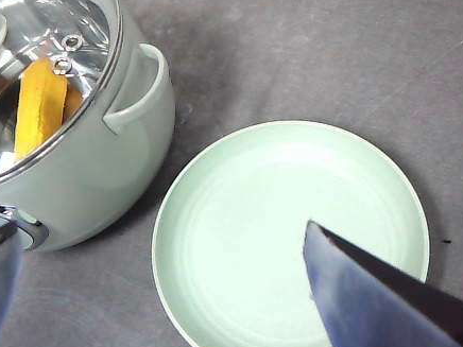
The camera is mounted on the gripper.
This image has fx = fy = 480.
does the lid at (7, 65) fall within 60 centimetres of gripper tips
yes

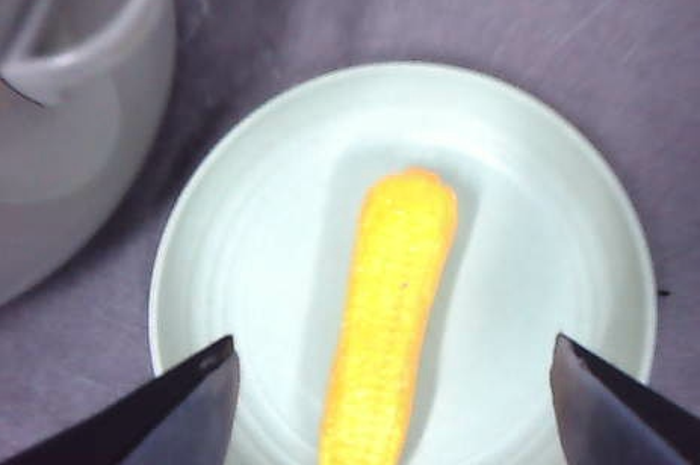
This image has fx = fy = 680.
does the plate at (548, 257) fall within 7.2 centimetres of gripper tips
no

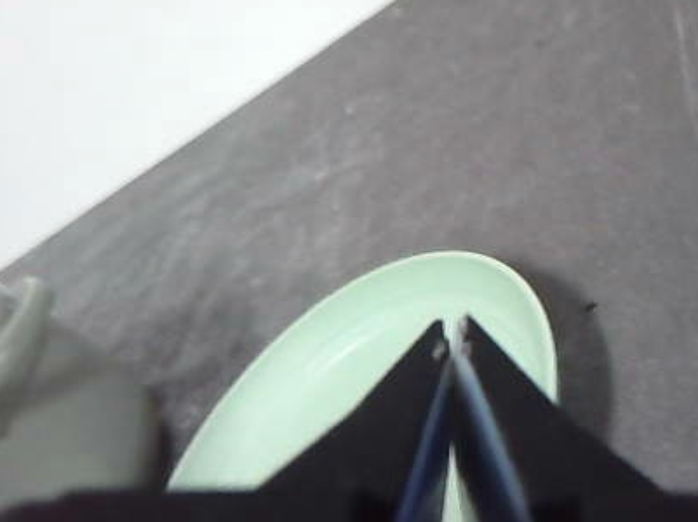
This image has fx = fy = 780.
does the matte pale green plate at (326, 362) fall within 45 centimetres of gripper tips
yes

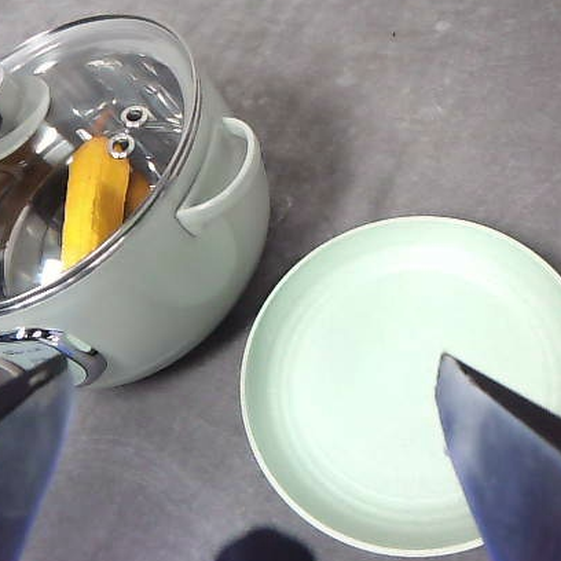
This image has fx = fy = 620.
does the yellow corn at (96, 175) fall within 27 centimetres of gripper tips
no

